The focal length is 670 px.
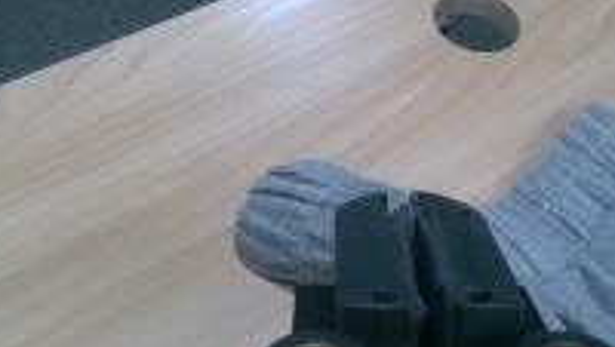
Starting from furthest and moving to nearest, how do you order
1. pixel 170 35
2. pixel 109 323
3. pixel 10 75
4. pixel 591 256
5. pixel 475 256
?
pixel 10 75, pixel 170 35, pixel 591 256, pixel 109 323, pixel 475 256

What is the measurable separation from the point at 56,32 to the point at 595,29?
1.006 metres

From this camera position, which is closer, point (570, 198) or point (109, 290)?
point (109, 290)

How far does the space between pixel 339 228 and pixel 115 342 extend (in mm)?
176

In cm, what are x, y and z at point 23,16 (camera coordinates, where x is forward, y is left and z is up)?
(118.8, 49.1, 27.0)

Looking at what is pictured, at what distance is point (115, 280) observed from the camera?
269 millimetres

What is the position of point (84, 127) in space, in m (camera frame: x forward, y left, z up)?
(0.313, 0.102, 0.021)

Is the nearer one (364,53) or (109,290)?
(109,290)

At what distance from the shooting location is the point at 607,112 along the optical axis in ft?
1.067

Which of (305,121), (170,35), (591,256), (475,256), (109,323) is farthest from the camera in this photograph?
(170,35)

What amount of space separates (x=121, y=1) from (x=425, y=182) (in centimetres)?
104.5

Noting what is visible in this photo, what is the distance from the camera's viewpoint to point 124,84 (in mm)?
330

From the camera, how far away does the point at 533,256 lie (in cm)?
27.9

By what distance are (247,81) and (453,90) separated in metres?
0.104

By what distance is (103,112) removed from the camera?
319mm

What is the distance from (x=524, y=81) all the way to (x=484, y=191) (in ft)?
0.253

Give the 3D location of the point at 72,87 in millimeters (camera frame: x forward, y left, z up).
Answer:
(327, 112, 41)

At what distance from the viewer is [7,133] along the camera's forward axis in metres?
0.308

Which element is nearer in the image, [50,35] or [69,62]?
[69,62]

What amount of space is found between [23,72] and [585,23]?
3.178 ft

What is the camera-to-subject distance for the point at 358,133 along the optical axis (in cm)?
32.0

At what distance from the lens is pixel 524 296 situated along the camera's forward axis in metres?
0.085

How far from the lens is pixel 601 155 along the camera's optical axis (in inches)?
12.22
